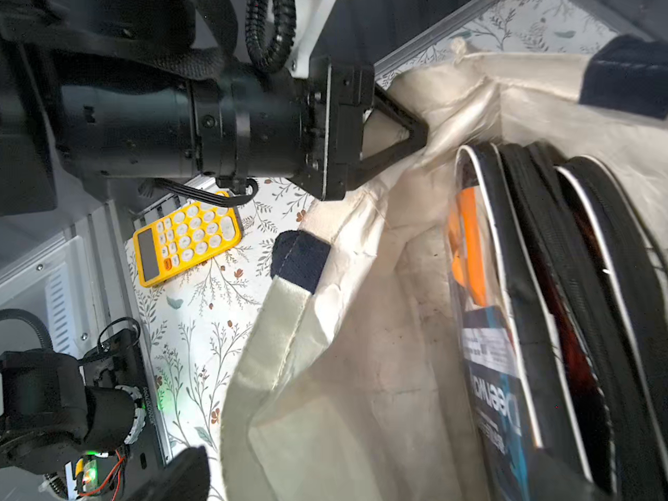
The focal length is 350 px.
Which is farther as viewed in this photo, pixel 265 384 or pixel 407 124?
pixel 407 124

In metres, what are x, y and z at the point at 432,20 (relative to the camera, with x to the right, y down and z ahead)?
(0.164, -0.349, 0.576)

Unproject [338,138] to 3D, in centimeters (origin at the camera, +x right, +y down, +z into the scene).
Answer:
(0.3, -5.2, 18.1)

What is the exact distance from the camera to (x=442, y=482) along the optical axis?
295mm

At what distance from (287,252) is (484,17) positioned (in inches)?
18.65

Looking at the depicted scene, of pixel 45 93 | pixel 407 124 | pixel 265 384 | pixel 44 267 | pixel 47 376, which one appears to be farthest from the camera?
pixel 44 267

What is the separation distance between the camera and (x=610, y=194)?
0.19 m

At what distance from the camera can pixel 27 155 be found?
144mm

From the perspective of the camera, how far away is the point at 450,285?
0.33 metres

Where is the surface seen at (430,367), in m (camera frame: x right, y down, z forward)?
(0.098, 0.110, 0.340)

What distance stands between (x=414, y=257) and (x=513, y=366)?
0.21 meters

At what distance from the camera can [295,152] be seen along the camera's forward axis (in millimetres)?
187

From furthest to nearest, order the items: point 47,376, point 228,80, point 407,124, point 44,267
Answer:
1. point 44,267
2. point 47,376
3. point 407,124
4. point 228,80

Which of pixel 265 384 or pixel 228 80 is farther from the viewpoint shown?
pixel 265 384

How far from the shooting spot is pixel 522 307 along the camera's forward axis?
185 mm

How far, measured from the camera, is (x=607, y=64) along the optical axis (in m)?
0.14

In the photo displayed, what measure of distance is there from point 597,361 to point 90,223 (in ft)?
2.13

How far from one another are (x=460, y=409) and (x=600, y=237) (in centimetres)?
19.9

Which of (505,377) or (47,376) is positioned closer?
(505,377)

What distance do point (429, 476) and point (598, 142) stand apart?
28.2cm

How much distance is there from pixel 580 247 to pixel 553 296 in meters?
0.03

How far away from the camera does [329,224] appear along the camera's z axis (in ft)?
0.82

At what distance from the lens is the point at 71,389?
33.4cm
